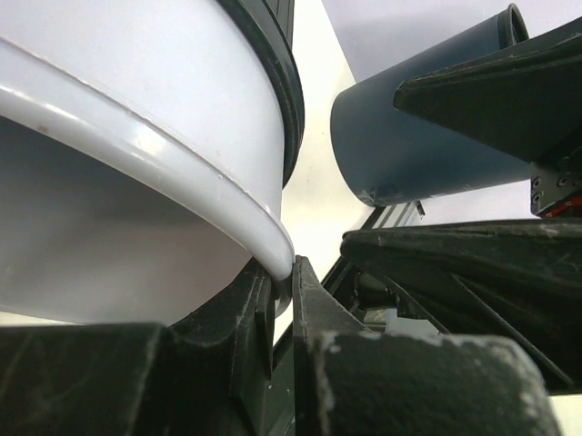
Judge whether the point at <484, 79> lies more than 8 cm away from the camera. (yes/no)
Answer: yes
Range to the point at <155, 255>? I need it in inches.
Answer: 7.6
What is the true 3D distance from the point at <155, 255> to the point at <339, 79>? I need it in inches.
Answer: 20.6
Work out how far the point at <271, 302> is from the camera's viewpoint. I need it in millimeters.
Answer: 95
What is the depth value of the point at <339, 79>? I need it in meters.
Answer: 0.617
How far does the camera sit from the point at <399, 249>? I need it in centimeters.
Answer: 11.0
